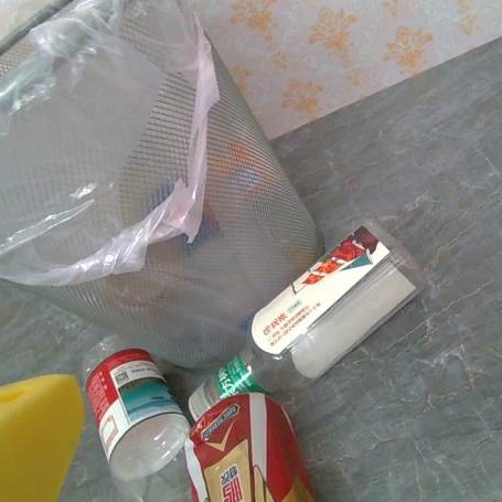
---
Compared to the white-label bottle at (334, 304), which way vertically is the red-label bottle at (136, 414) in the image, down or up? Down.
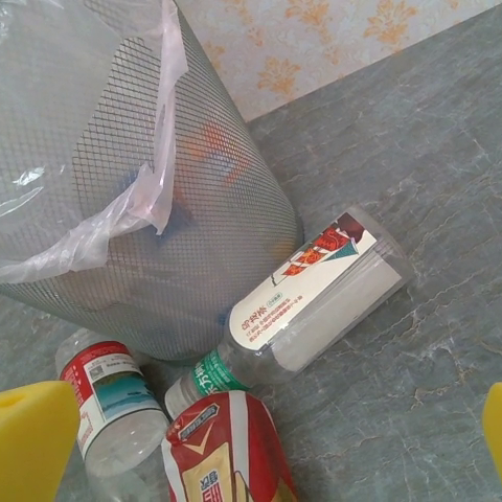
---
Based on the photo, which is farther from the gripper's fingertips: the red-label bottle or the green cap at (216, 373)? The green cap.
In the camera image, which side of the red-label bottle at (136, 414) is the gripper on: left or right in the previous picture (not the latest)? Right.
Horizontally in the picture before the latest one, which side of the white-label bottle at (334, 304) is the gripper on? Left.
